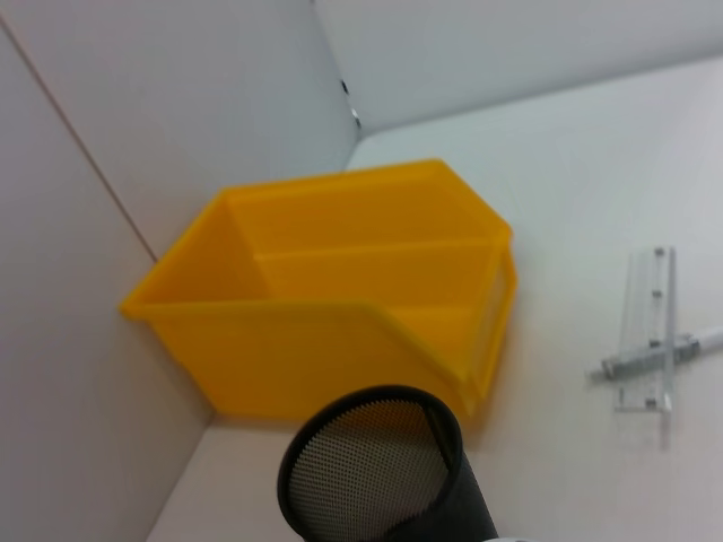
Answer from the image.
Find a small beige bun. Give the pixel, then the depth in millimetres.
No small beige bun in view.
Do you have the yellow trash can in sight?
Yes.
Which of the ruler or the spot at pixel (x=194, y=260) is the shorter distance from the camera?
The ruler.
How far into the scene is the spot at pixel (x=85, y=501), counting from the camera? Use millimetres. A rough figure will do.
About 399 mm.
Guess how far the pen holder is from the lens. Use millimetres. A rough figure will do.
About 347 mm.
